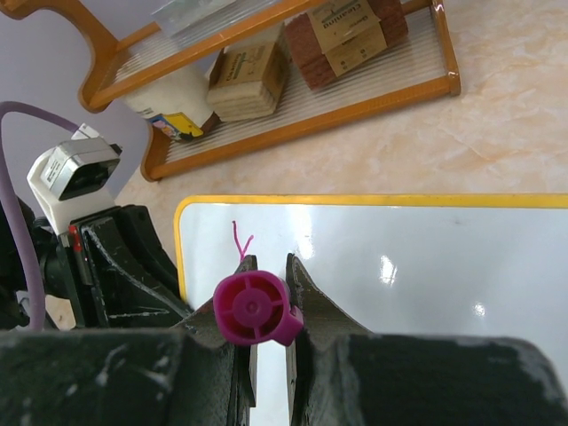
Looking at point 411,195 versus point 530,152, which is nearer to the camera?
point 411,195

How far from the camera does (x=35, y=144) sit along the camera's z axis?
57.2 cm

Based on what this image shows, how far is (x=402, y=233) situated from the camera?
0.577 feet

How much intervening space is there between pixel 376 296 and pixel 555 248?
8.3 centimetres

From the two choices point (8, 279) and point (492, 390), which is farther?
point (8, 279)

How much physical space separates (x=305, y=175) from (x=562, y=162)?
0.269m

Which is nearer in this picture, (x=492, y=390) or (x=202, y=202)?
(x=492, y=390)

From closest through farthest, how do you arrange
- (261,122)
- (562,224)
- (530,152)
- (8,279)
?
(562,224)
(8,279)
(530,152)
(261,122)

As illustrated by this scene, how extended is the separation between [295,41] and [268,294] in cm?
48.0

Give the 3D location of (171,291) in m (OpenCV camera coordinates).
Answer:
(-0.092, 0.062, 0.284)

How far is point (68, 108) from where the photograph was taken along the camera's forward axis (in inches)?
23.28

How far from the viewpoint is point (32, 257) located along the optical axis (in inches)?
7.29

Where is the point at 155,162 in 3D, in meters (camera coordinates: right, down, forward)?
(-0.222, -0.092, 0.602)

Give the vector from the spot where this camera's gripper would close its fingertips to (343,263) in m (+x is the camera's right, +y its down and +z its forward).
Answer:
(0.038, 0.006, 0.047)

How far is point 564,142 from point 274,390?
343 mm

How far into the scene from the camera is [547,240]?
0.143m

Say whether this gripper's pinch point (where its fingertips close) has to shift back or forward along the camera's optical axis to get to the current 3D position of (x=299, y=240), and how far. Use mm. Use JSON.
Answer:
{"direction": "forward", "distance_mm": 61}

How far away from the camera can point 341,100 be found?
0.480 meters

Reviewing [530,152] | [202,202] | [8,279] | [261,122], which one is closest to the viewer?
[202,202]

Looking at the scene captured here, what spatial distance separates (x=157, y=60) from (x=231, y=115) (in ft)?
0.419

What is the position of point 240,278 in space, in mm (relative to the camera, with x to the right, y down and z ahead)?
(-10, 14, 80)

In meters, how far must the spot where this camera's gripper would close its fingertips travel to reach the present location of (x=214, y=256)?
0.115

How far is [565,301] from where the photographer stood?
142mm

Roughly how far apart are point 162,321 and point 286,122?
1.114 feet

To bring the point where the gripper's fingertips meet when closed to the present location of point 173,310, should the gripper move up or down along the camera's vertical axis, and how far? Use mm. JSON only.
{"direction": "down", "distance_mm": 52}

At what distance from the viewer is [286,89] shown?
0.542 meters

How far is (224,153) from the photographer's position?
528 mm
